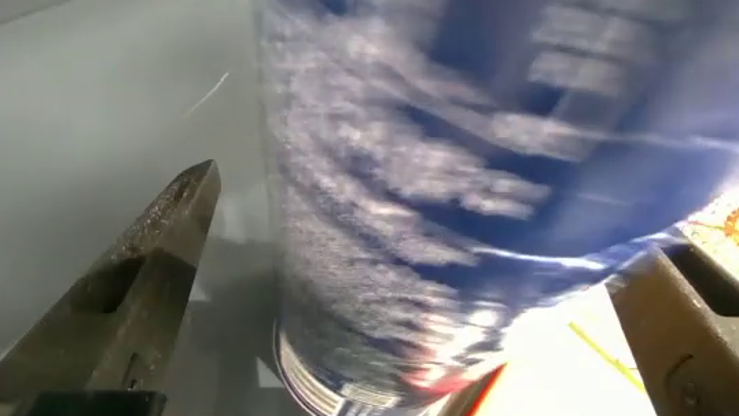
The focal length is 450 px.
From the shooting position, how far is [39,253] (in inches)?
6.45

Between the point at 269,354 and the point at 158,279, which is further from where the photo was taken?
the point at 269,354

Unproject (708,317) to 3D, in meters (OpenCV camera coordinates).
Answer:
(0.059, 0.019, 0.080)

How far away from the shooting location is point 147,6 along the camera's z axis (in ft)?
0.78

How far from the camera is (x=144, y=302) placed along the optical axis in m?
0.08

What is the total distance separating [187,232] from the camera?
10.3 cm

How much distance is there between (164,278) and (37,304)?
0.10 meters

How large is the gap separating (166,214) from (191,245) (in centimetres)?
1.0

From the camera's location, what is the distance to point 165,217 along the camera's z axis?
9.7 centimetres

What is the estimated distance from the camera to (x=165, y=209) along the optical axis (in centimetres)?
10.0

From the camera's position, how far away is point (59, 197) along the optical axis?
0.18m

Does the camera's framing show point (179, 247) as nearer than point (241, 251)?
Yes

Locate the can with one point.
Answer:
(441, 198)

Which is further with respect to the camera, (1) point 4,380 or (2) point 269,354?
(2) point 269,354

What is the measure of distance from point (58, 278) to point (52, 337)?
0.356ft

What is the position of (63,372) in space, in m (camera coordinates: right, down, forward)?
(-0.046, 0.025, 0.066)

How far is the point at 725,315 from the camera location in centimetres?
8.2

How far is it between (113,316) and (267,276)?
0.330 feet
